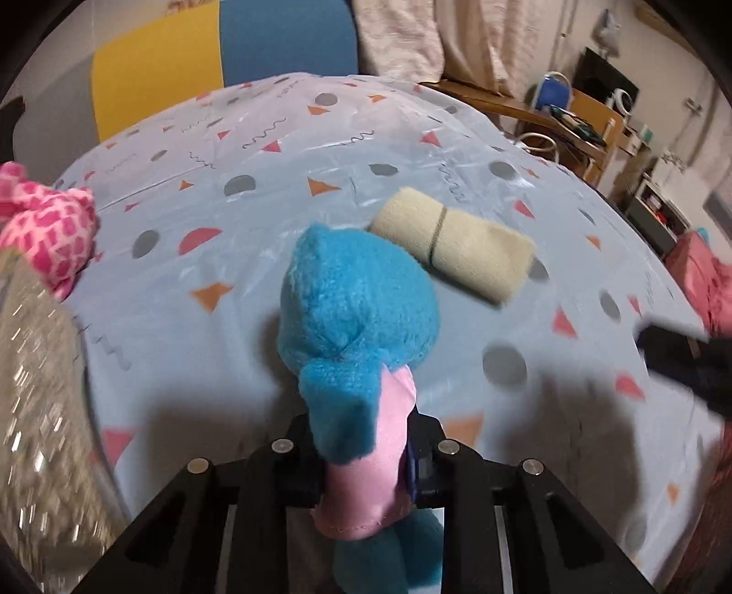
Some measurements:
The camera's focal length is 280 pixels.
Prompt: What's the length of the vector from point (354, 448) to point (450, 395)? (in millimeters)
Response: 81mm

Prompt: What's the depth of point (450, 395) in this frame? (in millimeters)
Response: 136mm

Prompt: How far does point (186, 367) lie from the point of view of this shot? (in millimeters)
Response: 131mm

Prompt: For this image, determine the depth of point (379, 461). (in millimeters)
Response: 72mm

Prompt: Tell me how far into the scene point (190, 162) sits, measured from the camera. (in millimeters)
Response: 264mm

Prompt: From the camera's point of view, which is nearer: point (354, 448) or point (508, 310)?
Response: point (354, 448)

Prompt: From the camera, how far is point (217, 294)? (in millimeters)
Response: 159mm

